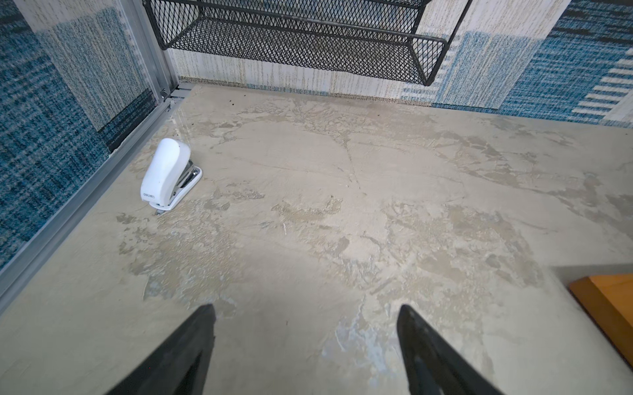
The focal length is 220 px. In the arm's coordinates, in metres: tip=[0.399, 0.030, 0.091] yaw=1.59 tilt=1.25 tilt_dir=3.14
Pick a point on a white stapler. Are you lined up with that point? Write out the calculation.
White stapler: at (172, 176)
Where the gripper would land, going straight down: (293, 358)
Gap right in the picture ≈ -0.115 m
Gap up in the picture ≈ 0.123 m
Picture right, in the arm's axes = (cos(yaw), sin(yaw)) = (cos(1.59), sin(1.59)) = (-0.019, 1.000)
Picture up, in the arm's axes = (-sin(yaw), cos(yaw)) = (-1.000, -0.019)
Move = gap right * picture right + gap up * picture up = -0.115 * (-0.019, 1.000) + 0.123 * (-1.000, -0.019) = (-0.121, -0.117) m
New position = tip + move = (0.399, 0.030) + (-0.121, -0.117) = (0.278, -0.087) m
Length of the move = sqrt((-0.121)^2 + (-0.117)^2) = 0.168 m
Lined up (within 0.02 m)? 0.168 >= 0.02, so no
